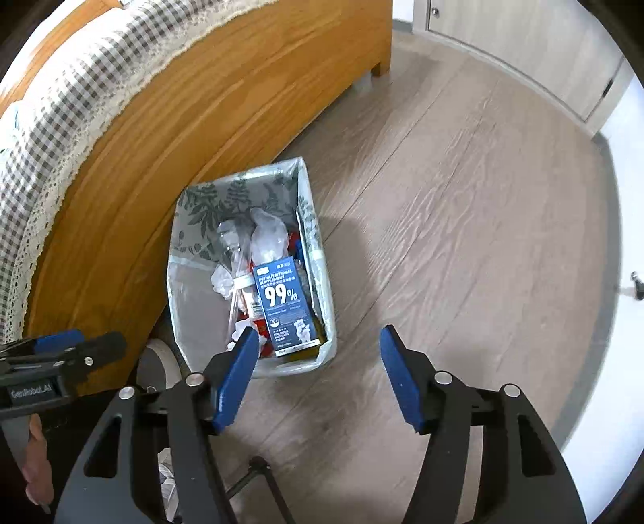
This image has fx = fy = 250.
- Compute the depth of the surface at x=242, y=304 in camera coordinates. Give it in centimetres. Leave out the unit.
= 41.9
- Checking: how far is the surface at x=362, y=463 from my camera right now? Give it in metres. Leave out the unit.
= 0.384
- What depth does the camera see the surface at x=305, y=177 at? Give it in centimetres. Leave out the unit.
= 31.0
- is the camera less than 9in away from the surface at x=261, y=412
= nope
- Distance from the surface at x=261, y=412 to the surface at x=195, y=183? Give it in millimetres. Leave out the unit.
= 461
